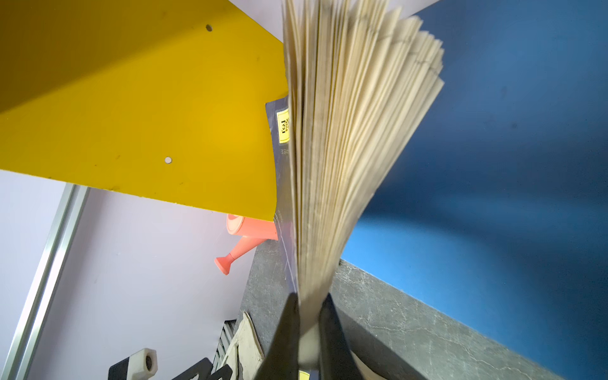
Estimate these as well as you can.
From the lens, the blue board located at (x=510, y=131) is about 0.112m away.
The distance from the camera to the point at (x=172, y=303) is 0.548m.
From the look of it, the point at (x=152, y=269) is 0.511m from the camera.
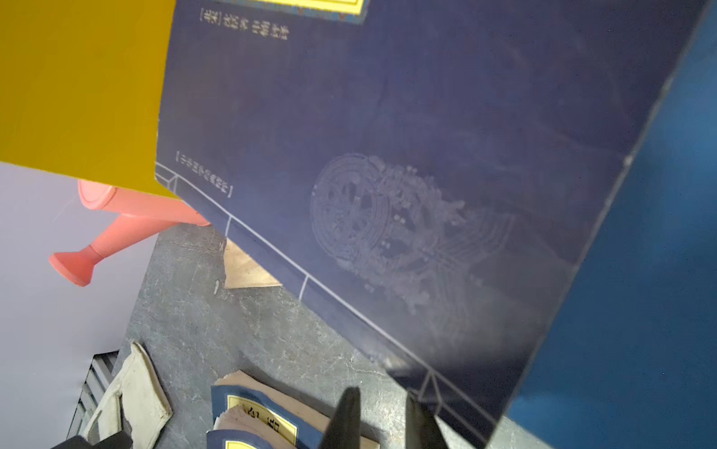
From the lens, the top shelved navy book located at (x=411, y=180) is about 0.080m away.
The distance from the camera to the point at (x=97, y=394) is 0.522m.
From the look of it, the point at (x=524, y=236) is 0.064m from the camera.
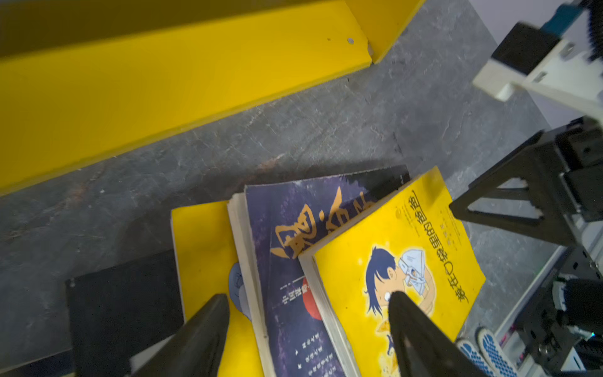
From the lens, the point at (x=306, y=174) is about 0.244m away.
The distance from the camera to the purple book located at (x=294, y=228) is 0.162m.
From the look of it, the point at (x=257, y=124) is 0.242m from the camera.
